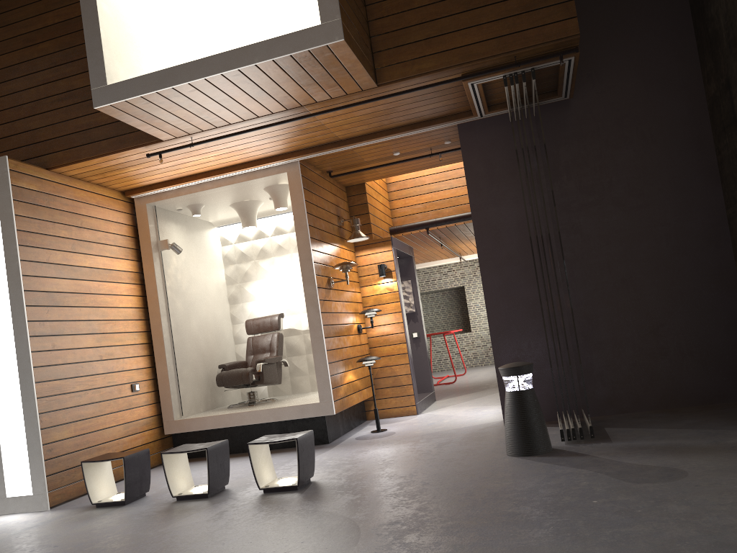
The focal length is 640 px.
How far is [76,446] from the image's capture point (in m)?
5.83

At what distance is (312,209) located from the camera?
694cm

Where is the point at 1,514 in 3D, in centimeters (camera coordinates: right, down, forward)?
(-318, 179, 553)

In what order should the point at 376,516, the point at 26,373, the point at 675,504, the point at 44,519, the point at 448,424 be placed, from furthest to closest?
the point at 448,424, the point at 26,373, the point at 44,519, the point at 376,516, the point at 675,504

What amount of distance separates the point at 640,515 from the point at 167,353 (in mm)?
5420

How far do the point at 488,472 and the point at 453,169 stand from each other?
5.95 metres

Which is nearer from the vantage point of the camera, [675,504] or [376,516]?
[675,504]

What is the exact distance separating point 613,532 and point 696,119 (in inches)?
176

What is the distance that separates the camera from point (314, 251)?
6.79 meters

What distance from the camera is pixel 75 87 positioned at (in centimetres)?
596

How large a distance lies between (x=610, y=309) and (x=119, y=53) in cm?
481

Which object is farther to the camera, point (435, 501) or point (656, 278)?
point (656, 278)

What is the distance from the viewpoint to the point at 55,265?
19.4 feet

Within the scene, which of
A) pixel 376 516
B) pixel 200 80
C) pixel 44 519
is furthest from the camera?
pixel 44 519

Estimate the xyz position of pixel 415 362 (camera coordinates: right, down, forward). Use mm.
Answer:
(698, 801, 9432)

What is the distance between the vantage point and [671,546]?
265 centimetres

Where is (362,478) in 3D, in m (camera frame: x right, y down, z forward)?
(-0.05, 1.29, 4.85)

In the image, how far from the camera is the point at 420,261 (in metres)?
13.5

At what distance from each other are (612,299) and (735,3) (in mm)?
2579

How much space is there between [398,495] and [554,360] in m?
2.46

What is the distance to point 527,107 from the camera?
530 cm

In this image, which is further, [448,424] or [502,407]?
[448,424]

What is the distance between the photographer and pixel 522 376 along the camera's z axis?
15.9ft
